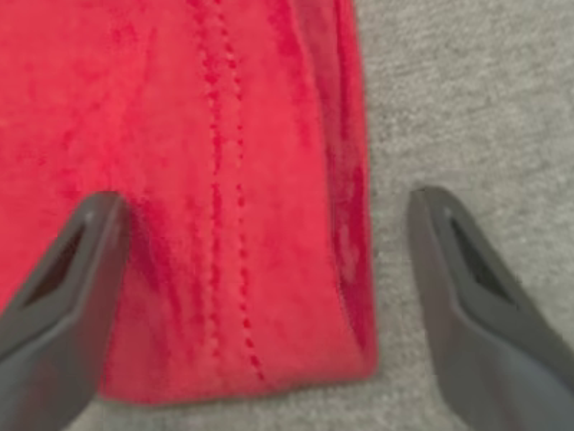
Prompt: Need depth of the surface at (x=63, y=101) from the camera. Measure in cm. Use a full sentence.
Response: The surface at (x=63, y=101) appears at a camera distance of 11.8 centimeters.

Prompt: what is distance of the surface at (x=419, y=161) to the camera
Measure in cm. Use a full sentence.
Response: In this image, the depth of the surface at (x=419, y=161) is roughly 9.9 centimeters.

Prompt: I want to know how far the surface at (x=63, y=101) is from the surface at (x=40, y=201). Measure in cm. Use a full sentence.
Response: The 3D distance between the surface at (x=63, y=101) and the surface at (x=40, y=201) comes to 1.8 centimeters.

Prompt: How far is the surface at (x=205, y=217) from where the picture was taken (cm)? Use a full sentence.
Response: By my estimate, the surface at (x=205, y=217) is 10.2 centimeters from the camera.

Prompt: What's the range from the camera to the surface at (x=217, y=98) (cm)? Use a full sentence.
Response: The z-distance from the camera to the surface at (x=217, y=98) is 10.7 centimeters.

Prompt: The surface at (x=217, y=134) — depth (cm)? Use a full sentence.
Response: Seen from the camera, the surface at (x=217, y=134) lies at a depth of 10.6 centimeters.

